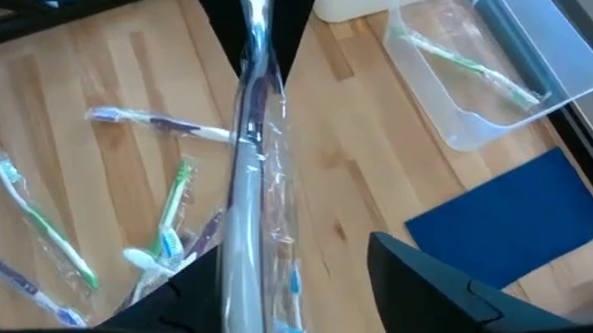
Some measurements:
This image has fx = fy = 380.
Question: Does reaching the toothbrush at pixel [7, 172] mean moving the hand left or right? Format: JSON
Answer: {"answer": "left"}

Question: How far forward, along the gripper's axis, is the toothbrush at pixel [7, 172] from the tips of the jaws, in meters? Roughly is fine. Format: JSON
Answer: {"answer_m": 0.29}

